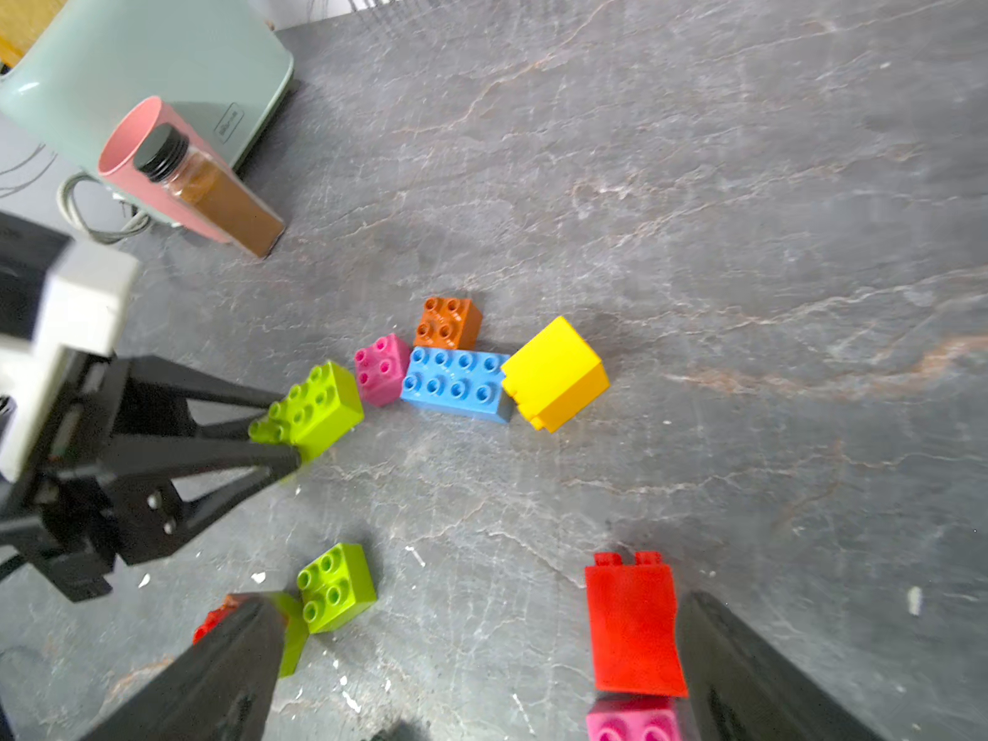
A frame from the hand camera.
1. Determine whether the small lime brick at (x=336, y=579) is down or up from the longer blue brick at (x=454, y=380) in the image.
down
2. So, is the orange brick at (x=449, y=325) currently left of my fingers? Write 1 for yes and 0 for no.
1
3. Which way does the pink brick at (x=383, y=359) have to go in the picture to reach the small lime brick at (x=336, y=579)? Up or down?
down
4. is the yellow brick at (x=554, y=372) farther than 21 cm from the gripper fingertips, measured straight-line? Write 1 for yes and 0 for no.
0
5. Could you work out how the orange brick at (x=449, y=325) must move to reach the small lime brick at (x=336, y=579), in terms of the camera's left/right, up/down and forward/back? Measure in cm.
5.9 left, 12.8 down and 2.2 back
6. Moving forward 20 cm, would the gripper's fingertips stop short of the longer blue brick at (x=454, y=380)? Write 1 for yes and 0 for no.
0
